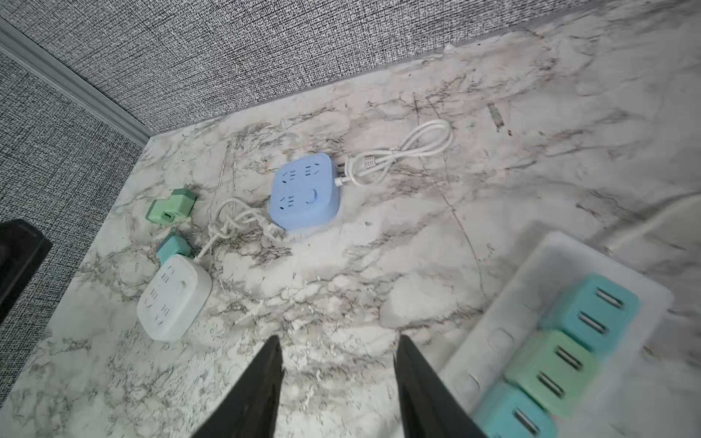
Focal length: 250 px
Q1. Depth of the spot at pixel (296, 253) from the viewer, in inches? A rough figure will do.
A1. Close to 14 in.

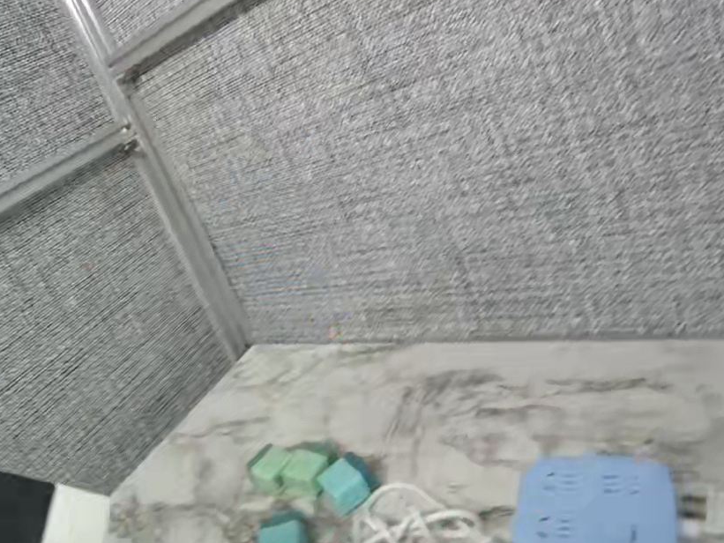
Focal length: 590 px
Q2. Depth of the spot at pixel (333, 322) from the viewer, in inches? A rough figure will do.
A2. Close to 36 in.

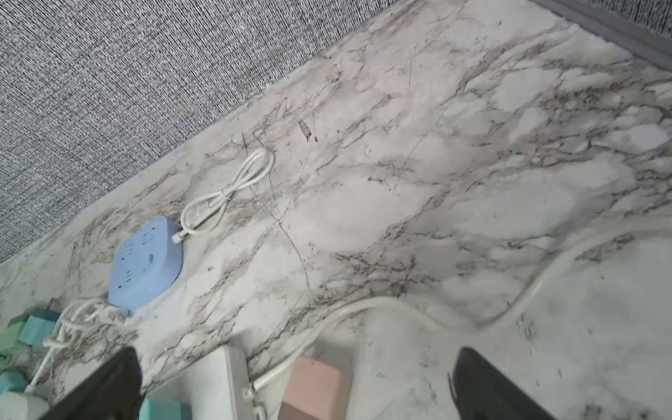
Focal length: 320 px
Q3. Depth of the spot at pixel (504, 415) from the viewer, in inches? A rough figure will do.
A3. Close to 3 in.

